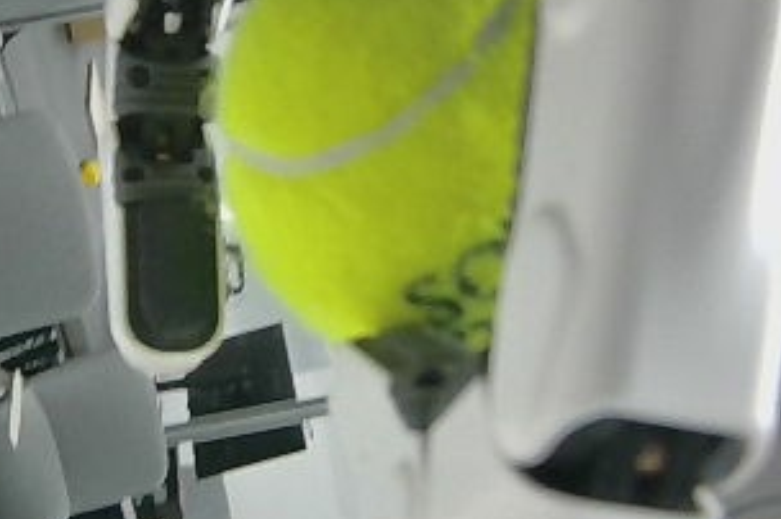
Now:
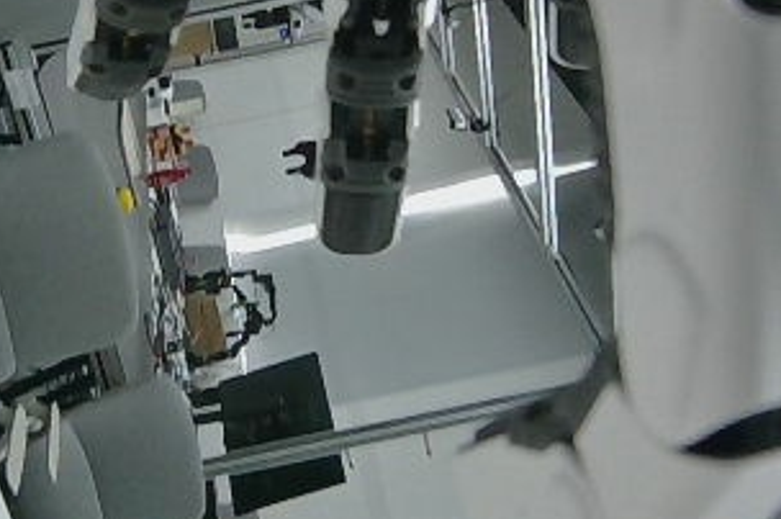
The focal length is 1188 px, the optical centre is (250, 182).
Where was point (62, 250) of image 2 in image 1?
[23, 224]
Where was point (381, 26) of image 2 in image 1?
moved
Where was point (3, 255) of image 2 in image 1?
out of view
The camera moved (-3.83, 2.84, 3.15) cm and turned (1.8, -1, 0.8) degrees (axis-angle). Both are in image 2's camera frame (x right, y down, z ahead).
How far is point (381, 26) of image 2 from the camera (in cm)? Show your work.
Match in image 1: it moved, so can't triangulate
Depth: about 20.8 cm
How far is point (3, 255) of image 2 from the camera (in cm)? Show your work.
Match in image 1: out of view, so can't triangulate
Depth: about 217.5 cm
